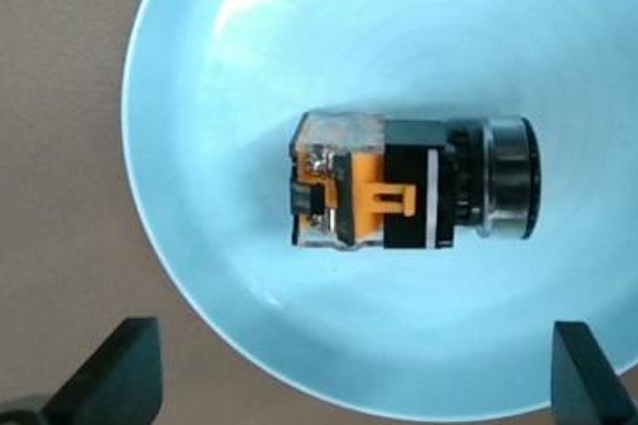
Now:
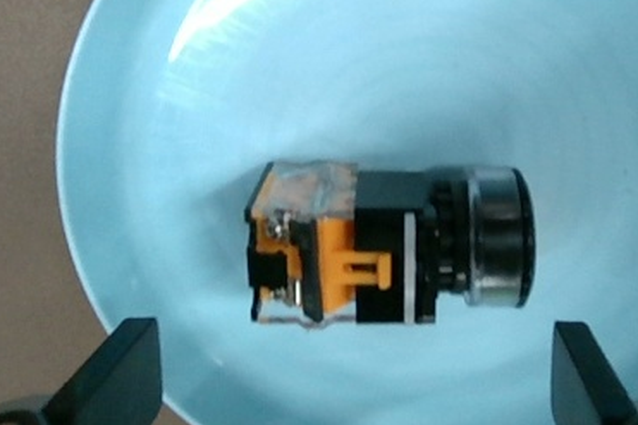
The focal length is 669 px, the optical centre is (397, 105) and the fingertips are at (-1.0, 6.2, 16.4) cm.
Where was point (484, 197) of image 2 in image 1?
[497, 141]
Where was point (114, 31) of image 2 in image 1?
out of view
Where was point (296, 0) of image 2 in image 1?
out of view
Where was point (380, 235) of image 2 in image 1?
[406, 169]
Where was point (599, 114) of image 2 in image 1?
[598, 74]
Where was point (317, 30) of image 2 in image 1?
out of view
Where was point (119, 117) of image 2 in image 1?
[173, 72]
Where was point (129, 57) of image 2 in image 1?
[184, 18]
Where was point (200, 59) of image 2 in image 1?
[245, 20]
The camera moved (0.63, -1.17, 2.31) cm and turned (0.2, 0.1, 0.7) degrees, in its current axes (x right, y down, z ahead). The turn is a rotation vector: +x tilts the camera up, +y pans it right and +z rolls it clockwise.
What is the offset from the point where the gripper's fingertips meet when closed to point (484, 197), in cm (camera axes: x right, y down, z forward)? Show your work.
In image 1: (497, 141)
Lens distortion: small
Without the rotation = (497, 141) rotated by (-0.2, -0.1, -0.7) degrees = (496, 142)
Disparity in y = 142 - 197 = -55 px
Pixels from centre = 142 - 105 = 37 px
Depth = (focal length · move down - pixels from centre · move ahead) / disparity = (669 · (-1.17) - 37 · 2.31) / (-55) = (-782.73 - 85.47) / (-55) = -868.2 / (-55) = 15.8 cm
Right of the camera = (x - centre x) · depth / focal length = (484 - 397) · 15.8 / 669 = 2.1 cm
Down from the camera = (y - centre y) · depth / focal length = (197 - 105) · 15.8 / 669 = 2.2 cm
From the fingertips = (right, down, depth) - fingertips = (2.1, 2.2, 15.8) - (-1.0, 6.2, 16.4) = (3.1, -4.0, -0.6) cm
Between the fingers? no
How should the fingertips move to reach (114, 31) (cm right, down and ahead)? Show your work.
In image 1: out of view, so can't triangulate
Estimated depth ≈ 16.0 cm
Right of the camera = (x - centre x) · depth / focal length = (114 - 397) · 16.0 / 669 = -6.8 cm
Down from the camera = (y - centre y) · depth / focal length = (31 - 105) · 16.0 / 669 = -1.8 cm
From the fingertips = (right, down, depth) - fingertips = (-6.8, -1.8, 16.0) - (-1.0, 6.2, 16.4) = (-5.8, -8.0, -0.4) cm
Between the fingers? no
